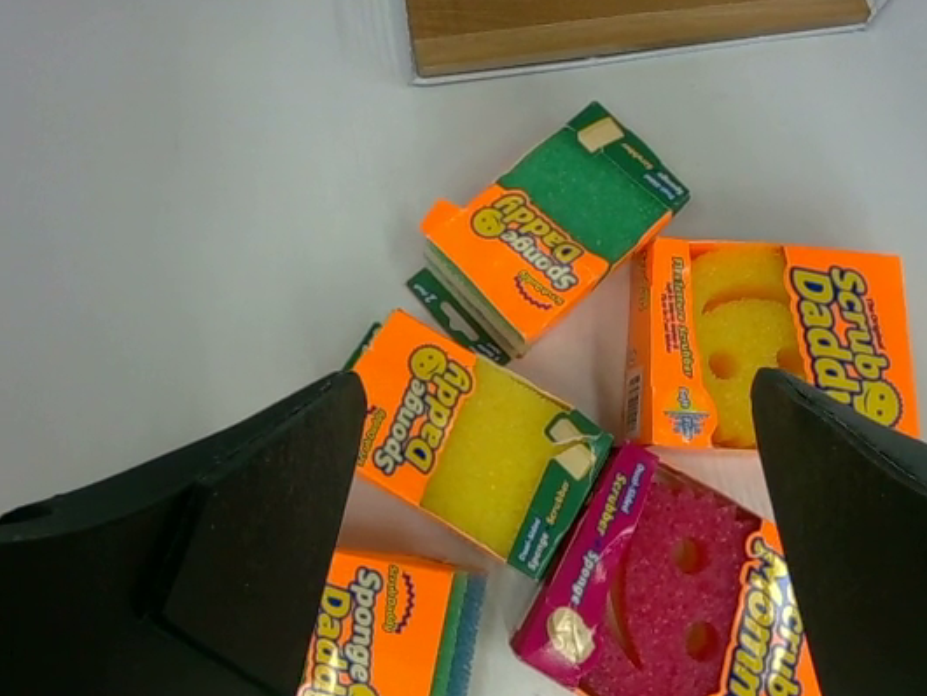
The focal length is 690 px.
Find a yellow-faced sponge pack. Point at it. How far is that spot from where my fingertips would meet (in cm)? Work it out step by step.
Where the fingertips would meet: pixel (555, 388), depth ≈ 14.9 cm
Yellow-faced sponge pack: pixel (497, 457), depth ≈ 29.8 cm
Ahead = object depth - fingertip depth = 29.8 - 14.9 = 14.9 cm
Right of the fingertips ≈ -2.4 cm
Down from the fingertips ≈ 4.9 cm
Straight-line distance = sqrt(ahead^2 + right^2 + down^2) = sqrt(14.9^2 + (-2.4)^2 + 4.9^2) = 15.9 cm
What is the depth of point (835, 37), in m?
0.442
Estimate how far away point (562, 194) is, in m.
0.336
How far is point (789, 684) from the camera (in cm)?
28.8
